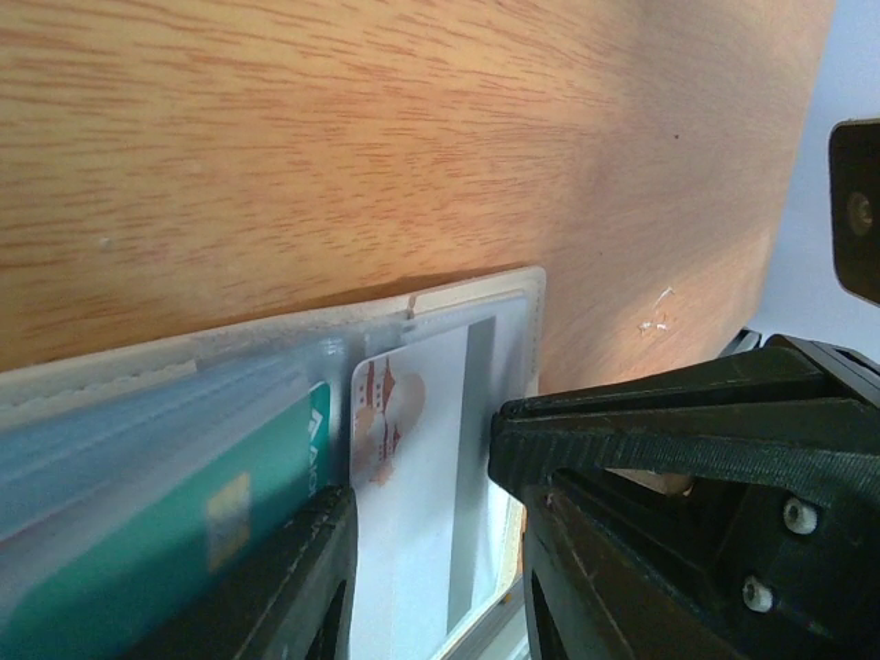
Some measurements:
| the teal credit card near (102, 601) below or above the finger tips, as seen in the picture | below |
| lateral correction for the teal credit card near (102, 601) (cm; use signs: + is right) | -4.5 |
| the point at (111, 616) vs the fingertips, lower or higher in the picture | lower |
